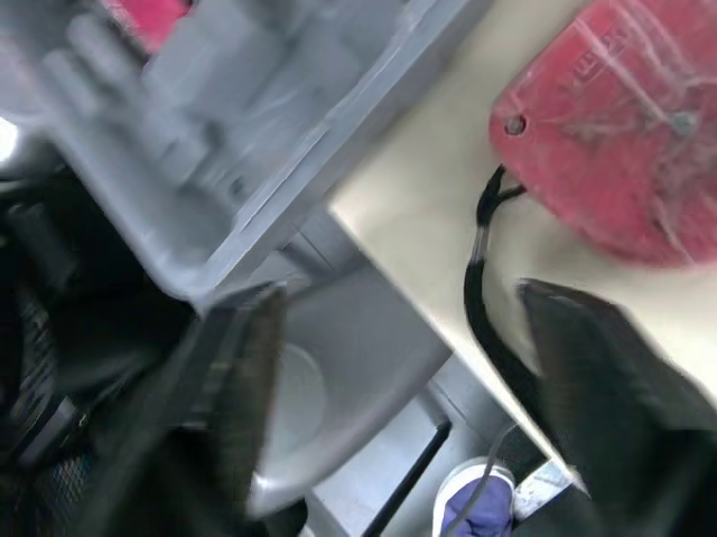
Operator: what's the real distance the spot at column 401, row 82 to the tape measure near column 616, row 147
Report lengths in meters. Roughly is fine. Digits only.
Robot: 0.05
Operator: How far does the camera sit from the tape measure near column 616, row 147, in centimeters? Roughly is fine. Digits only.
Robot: 9
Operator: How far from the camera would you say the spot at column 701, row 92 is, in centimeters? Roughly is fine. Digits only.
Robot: 8
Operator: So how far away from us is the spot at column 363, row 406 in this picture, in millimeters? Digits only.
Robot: 223
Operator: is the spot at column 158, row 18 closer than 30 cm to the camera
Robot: yep
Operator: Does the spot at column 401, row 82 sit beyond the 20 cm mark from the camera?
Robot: nope
